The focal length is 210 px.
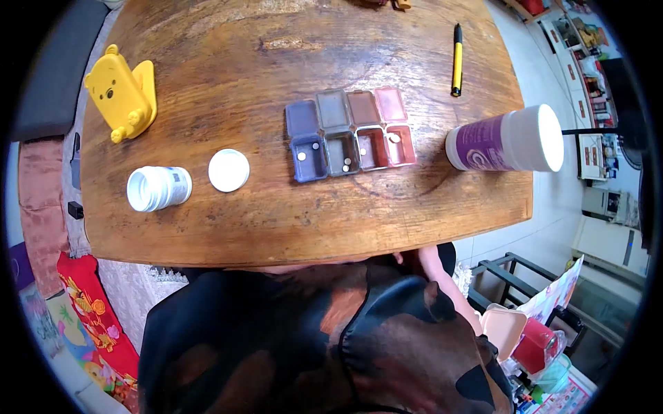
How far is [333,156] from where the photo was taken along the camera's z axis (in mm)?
197

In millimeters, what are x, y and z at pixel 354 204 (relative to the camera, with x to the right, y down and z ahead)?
(22, 3, 207)

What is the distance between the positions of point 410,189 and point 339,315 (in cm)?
14.7

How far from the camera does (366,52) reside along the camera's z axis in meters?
0.188

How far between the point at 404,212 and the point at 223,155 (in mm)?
189

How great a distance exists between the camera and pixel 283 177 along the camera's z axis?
19.8cm

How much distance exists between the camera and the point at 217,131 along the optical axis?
0.186m

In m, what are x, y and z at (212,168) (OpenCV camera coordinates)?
(-0.112, -0.031, 0.177)

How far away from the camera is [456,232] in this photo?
0.725 feet

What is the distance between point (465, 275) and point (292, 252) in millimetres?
650

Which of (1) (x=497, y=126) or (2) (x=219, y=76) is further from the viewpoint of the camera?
(2) (x=219, y=76)

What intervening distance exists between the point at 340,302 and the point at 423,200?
135 millimetres

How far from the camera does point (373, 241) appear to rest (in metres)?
0.212

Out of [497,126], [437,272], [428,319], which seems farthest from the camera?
[437,272]

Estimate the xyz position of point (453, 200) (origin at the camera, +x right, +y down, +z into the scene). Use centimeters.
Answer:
(14.0, -0.1, 21.6)

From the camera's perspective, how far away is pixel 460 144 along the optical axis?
179 millimetres

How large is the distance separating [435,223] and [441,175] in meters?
0.054

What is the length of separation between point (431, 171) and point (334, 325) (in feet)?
0.620

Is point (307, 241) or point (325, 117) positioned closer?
point (325, 117)

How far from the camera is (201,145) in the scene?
185 millimetres

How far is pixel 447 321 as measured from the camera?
0.217m

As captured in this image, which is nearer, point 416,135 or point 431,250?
point 416,135

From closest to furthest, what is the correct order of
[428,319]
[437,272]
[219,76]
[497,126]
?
[497,126]
[219,76]
[428,319]
[437,272]
